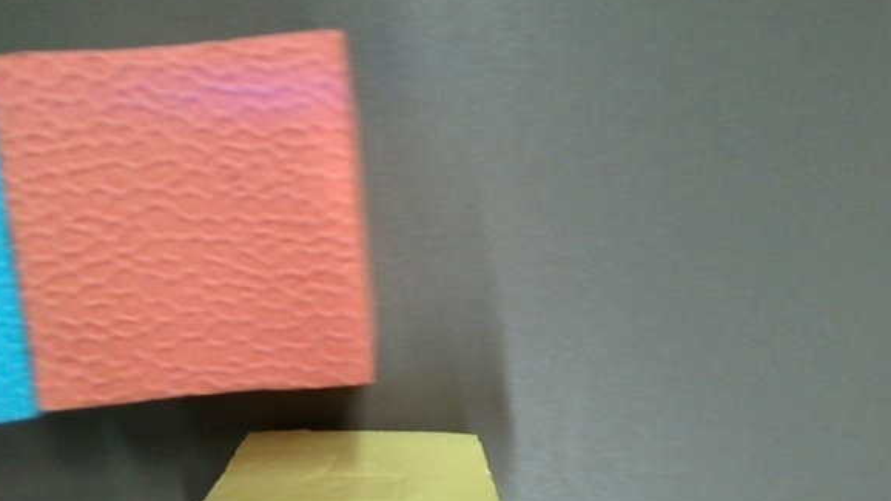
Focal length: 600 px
width of the orange block in scene: 59 millimeters
